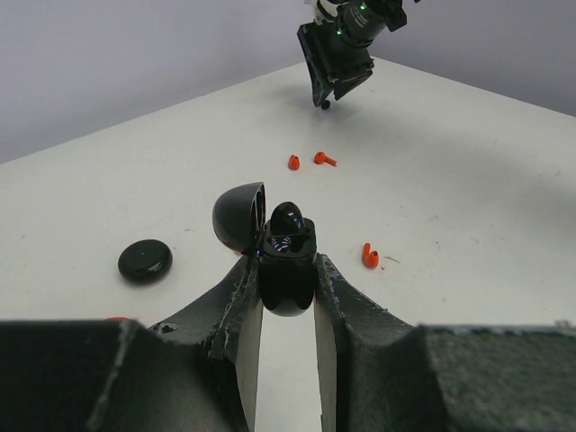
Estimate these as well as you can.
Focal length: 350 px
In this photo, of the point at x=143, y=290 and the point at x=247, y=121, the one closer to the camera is the point at x=143, y=290.
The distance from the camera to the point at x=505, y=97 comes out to 638 mm.
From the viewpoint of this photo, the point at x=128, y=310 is 308 mm away.
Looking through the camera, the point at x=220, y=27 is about 623 mm away.
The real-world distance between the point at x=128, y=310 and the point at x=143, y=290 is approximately 22 mm.
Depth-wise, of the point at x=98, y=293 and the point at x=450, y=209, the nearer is the point at x=98, y=293.
